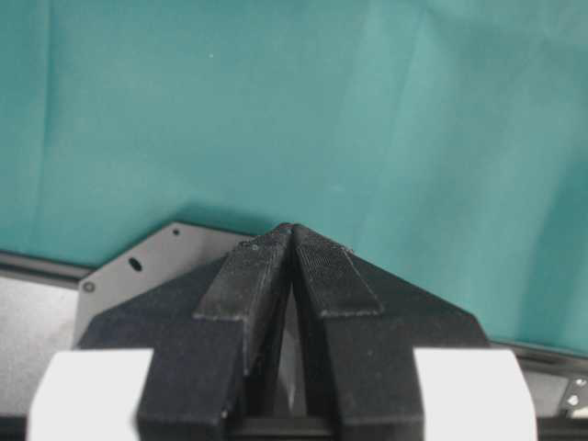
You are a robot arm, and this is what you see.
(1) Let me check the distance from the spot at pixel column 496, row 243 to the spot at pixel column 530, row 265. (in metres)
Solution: 0.036 m
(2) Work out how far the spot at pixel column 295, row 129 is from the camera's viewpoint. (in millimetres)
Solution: 426 mm
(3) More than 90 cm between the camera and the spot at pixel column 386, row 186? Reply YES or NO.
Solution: NO
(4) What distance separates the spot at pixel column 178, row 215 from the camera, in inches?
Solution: 17.4 in
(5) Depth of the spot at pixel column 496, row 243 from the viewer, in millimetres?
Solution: 462 mm
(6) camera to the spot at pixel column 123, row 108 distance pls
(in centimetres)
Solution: 41.5 cm
